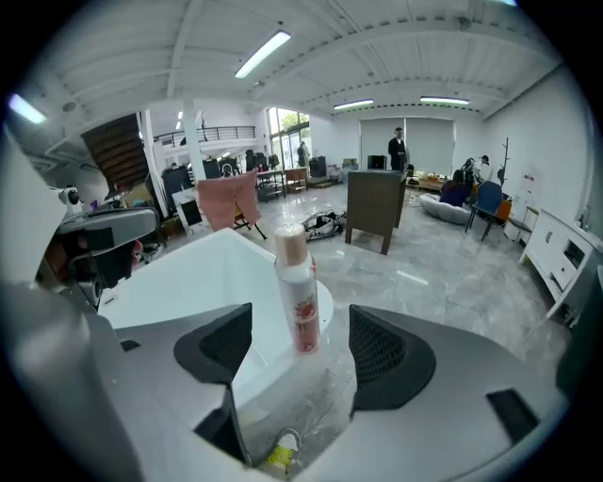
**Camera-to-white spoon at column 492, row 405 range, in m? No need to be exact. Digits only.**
no white spoon in this image

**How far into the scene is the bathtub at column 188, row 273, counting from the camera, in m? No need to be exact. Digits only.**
0.6

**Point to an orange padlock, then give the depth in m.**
no orange padlock in view

